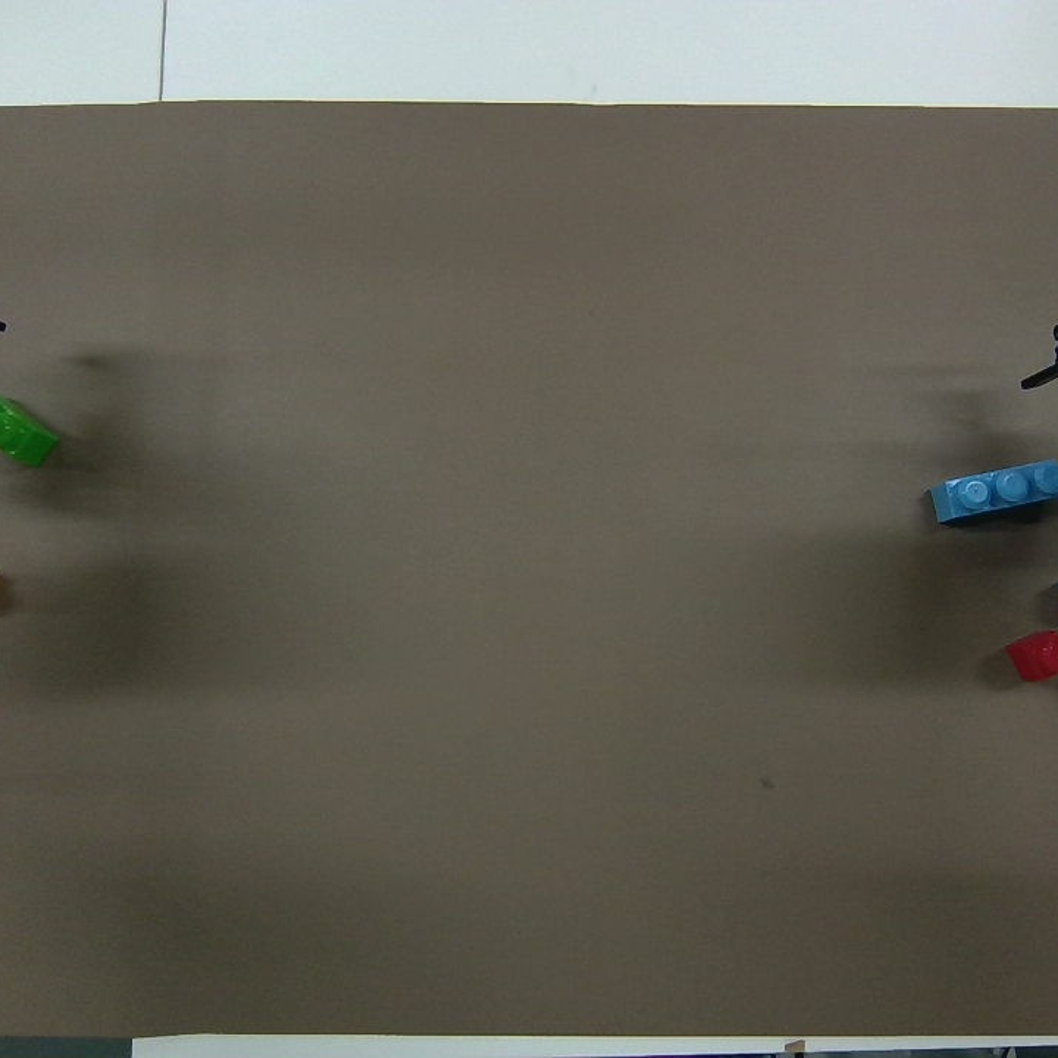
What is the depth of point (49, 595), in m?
0.85
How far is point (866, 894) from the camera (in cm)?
82.3
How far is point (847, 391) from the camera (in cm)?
87.6
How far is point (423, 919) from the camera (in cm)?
81.9
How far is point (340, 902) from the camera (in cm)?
81.9
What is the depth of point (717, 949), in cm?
81.7
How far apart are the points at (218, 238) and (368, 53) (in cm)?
21.6
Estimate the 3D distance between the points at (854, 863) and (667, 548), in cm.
29.9
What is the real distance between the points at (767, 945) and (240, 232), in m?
0.75
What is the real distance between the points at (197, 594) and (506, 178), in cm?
45.0
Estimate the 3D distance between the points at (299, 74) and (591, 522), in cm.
48.6
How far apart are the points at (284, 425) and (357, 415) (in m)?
0.06
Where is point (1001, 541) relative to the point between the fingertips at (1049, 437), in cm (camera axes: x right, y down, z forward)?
-1.7, 8.4, 5.3
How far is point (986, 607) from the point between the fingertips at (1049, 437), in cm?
15.0
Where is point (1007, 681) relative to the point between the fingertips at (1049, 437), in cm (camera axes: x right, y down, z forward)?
-1.7, 20.0, 4.1
